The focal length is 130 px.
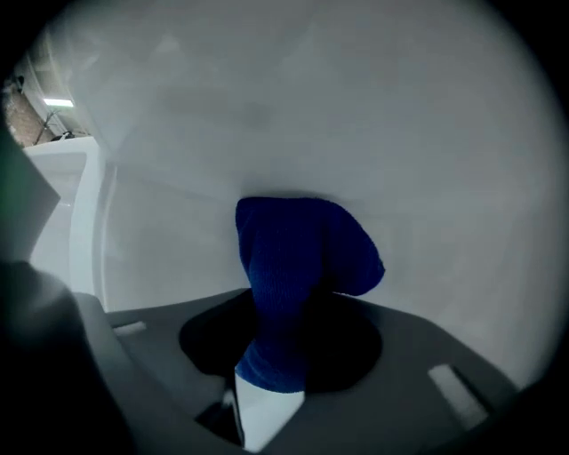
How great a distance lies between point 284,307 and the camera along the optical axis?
7.2 centimetres

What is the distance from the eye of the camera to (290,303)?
72mm
